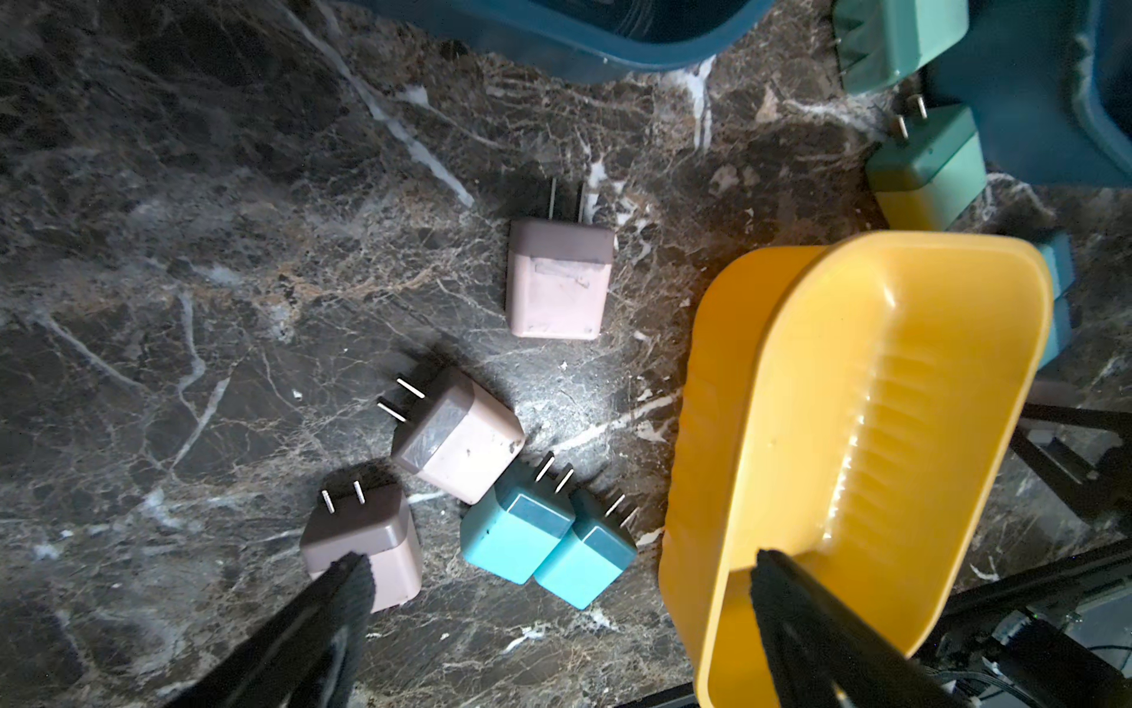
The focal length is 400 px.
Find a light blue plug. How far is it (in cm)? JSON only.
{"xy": [595, 551], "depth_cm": 20.3}
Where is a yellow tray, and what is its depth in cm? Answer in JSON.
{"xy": [866, 350], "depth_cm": 24.7}
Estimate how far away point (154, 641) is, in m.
0.18
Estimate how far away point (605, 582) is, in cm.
21.1
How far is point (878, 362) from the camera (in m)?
0.25
